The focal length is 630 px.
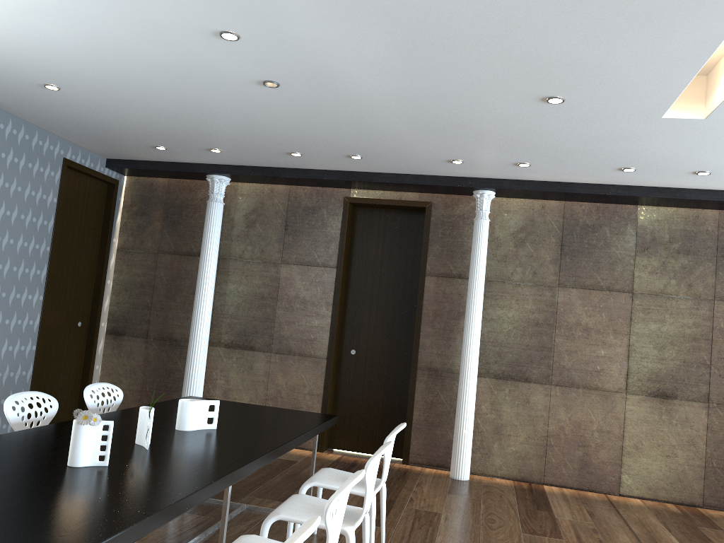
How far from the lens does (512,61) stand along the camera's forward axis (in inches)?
141

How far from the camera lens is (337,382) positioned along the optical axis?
7.05 meters

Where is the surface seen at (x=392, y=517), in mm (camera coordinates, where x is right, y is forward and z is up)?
(227, 4734, -1855)

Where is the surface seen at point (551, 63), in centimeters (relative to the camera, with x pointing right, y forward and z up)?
(108, 355, 118)

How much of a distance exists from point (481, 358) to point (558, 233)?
1.52 m

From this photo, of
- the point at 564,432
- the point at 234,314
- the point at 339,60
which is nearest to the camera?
the point at 339,60

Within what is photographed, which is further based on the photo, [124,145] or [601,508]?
[124,145]

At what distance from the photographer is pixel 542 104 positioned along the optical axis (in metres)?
4.17

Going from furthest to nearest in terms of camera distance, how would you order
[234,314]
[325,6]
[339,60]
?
[234,314] > [339,60] > [325,6]

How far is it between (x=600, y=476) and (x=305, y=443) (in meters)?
3.04

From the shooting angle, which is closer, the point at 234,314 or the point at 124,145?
the point at 124,145

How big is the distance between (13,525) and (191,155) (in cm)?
519

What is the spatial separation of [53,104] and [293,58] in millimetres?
2638

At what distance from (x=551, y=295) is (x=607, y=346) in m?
0.73

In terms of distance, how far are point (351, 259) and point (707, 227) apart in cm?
368

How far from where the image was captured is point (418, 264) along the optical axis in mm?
6998

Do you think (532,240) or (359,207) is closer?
(532,240)

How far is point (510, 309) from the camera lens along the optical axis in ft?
21.4

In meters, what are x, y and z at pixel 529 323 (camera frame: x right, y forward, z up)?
(1.73, 6.48, -0.54)

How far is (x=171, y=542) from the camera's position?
149 inches

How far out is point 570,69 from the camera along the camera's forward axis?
11.8 feet

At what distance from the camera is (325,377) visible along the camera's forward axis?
683 cm

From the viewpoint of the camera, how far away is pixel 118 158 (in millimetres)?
7096
